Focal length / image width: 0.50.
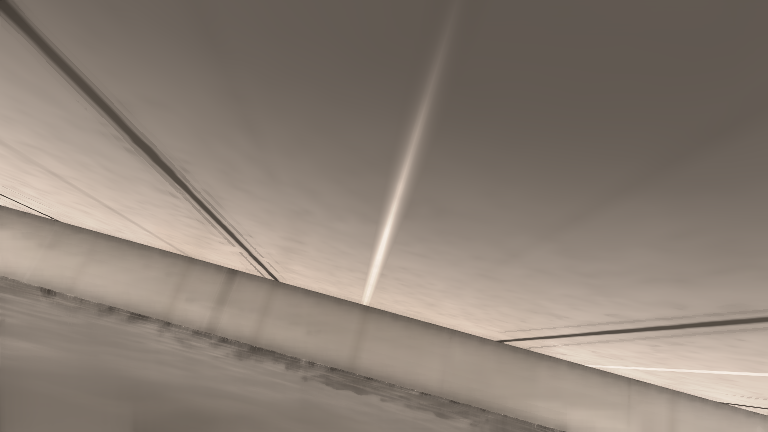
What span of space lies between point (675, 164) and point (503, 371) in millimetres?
777

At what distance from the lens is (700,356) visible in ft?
1.594

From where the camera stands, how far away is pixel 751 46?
109 millimetres

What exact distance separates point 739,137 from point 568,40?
77mm

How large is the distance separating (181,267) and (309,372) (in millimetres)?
499

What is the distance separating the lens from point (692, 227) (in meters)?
0.207

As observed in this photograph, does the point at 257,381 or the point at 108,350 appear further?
the point at 257,381

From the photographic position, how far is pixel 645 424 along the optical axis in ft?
2.723

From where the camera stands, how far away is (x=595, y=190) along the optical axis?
0.197 meters

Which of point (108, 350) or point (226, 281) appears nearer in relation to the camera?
point (108, 350)

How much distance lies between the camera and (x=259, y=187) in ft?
1.058

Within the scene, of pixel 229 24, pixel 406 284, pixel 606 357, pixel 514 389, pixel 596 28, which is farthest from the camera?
pixel 514 389

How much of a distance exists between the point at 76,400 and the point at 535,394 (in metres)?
0.881

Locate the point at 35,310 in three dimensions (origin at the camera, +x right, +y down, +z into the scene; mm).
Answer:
(-310, 84, 350)

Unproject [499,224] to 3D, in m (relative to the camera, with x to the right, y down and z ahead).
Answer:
(0.078, 0.006, 0.267)

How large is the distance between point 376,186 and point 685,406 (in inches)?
38.56

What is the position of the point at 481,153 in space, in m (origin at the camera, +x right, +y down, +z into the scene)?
(0.048, -0.031, 0.193)

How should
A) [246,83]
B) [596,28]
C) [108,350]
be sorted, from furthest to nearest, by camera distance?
[108,350], [246,83], [596,28]

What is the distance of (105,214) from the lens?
63.4 cm

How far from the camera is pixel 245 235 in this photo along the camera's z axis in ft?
1.671

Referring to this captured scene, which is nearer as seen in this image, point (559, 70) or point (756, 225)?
point (559, 70)

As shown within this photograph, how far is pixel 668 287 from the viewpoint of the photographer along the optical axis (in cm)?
29.6

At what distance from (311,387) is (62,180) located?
41.0cm
